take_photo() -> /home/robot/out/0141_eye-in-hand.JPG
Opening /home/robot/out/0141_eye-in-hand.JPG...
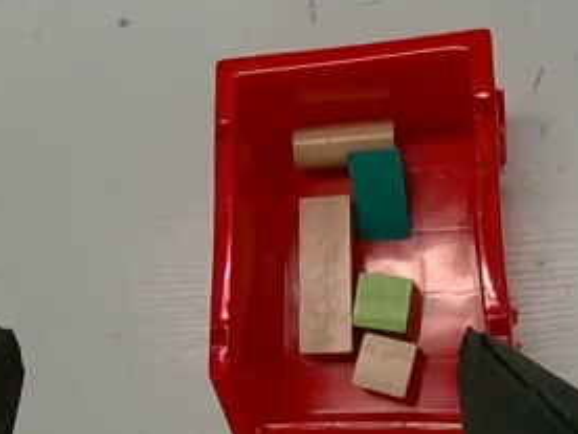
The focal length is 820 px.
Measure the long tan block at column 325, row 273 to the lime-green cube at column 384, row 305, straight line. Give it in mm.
roughly 31 millimetres
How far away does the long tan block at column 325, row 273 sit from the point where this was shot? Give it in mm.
roughly 384 millimetres
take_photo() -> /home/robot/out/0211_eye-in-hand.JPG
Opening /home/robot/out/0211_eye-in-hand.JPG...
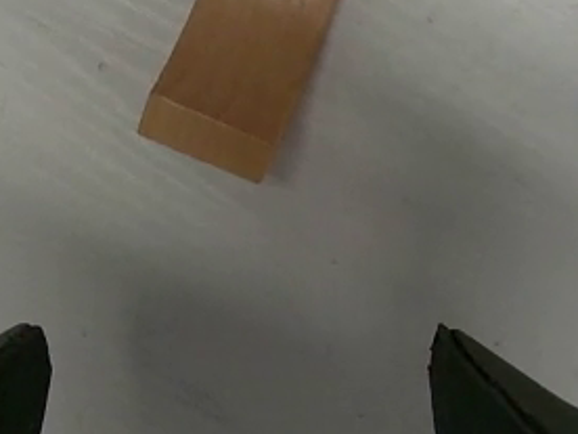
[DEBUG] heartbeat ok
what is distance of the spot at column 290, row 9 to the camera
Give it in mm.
roughly 156 millimetres
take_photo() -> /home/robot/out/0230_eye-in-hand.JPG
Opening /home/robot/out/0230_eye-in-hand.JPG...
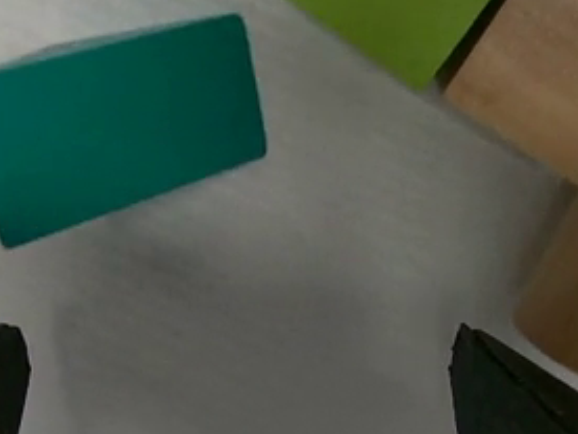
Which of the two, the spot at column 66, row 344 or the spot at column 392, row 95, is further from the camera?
the spot at column 66, row 344
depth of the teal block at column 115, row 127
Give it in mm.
roughly 131 millimetres
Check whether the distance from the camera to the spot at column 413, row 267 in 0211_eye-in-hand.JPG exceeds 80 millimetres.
yes
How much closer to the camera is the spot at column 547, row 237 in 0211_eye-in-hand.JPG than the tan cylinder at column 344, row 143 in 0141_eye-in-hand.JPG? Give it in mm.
223 millimetres
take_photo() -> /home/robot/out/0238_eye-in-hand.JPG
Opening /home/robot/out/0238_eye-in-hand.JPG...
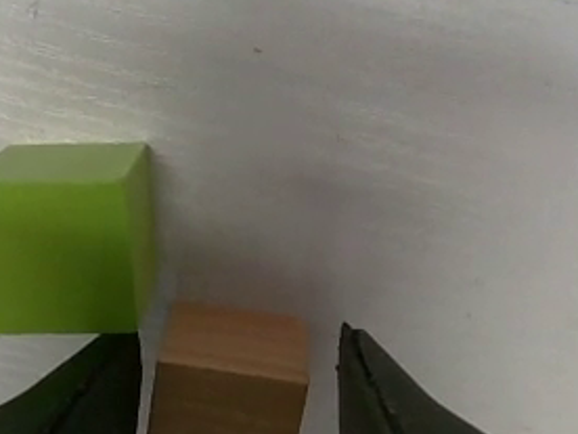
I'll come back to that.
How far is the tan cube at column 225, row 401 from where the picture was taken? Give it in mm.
roughly 134 millimetres
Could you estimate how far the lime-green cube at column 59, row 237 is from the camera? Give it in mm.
roughly 123 millimetres
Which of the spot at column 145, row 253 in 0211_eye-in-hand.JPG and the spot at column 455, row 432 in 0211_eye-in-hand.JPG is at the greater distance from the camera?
the spot at column 145, row 253 in 0211_eye-in-hand.JPG
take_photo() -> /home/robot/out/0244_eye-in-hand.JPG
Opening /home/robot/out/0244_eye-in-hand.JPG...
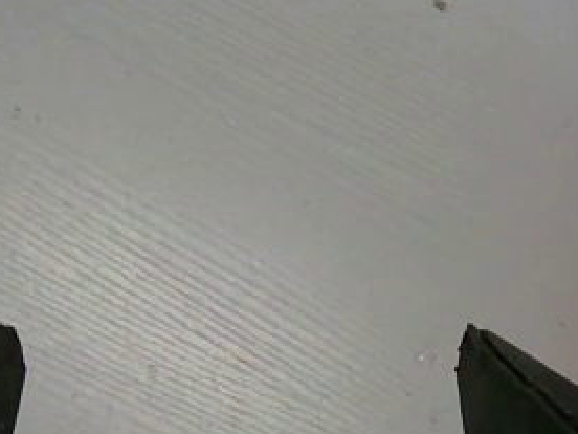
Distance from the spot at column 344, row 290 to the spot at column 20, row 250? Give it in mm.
roughly 124 millimetres
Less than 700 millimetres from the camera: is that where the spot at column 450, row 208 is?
yes
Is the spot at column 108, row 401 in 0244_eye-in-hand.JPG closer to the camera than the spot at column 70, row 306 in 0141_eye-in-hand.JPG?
yes
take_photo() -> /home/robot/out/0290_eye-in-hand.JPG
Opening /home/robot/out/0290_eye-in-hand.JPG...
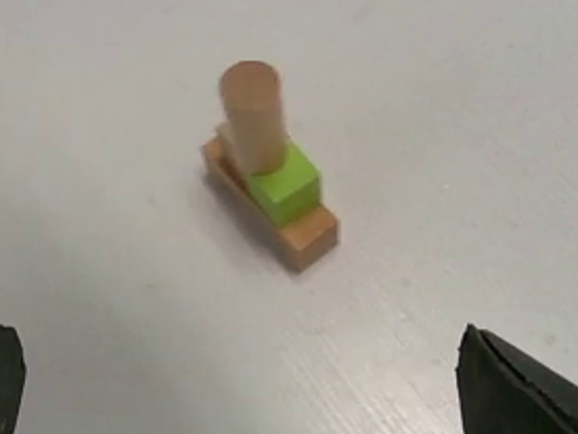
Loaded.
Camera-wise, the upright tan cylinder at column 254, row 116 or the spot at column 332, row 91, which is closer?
the upright tan cylinder at column 254, row 116
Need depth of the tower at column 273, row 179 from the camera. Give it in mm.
roughly 362 millimetres
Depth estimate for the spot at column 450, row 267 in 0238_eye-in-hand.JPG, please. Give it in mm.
roughly 152 millimetres
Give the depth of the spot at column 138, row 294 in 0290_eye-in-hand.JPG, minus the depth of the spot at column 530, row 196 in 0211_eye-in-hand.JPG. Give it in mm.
221 millimetres
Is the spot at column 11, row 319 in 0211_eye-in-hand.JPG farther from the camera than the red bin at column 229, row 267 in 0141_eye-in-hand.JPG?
no
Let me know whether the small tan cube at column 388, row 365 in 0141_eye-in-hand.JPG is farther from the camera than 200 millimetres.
yes
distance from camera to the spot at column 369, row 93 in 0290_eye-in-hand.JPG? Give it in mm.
roughly 441 millimetres
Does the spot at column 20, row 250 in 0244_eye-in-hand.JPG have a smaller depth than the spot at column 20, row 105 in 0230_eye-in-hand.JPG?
no
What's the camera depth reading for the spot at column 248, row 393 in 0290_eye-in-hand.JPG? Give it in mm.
roughly 367 millimetres
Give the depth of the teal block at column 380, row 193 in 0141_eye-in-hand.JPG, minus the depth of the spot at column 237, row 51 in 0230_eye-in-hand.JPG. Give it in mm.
254 millimetres
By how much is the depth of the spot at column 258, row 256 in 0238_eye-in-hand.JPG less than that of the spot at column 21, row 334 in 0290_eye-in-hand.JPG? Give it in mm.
237 millimetres
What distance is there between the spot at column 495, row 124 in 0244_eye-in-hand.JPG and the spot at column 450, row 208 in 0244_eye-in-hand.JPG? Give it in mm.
roughly 45 millimetres
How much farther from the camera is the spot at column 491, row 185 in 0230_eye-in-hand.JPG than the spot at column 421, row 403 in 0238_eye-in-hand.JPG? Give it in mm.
38 millimetres
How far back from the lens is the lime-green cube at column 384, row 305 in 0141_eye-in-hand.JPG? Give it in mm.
roughly 374 millimetres
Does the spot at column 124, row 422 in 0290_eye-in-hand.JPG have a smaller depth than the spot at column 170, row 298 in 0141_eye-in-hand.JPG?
yes
